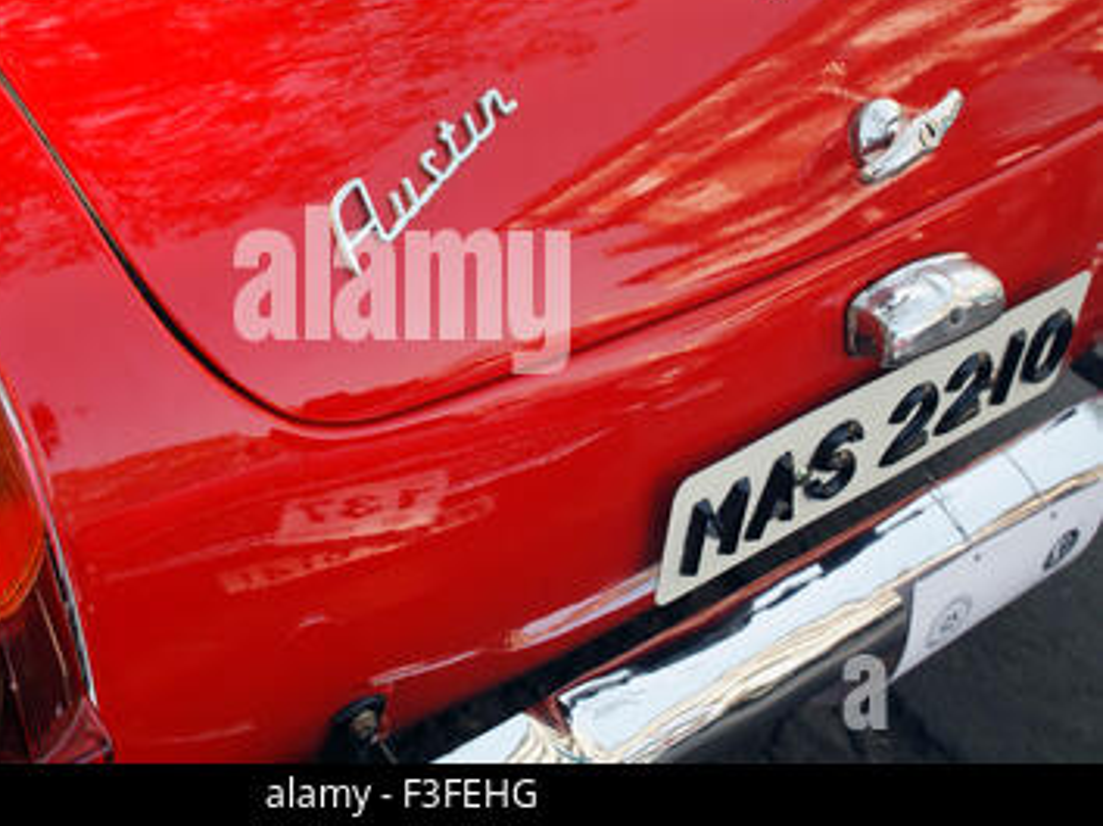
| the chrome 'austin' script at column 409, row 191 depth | 105.8cm |
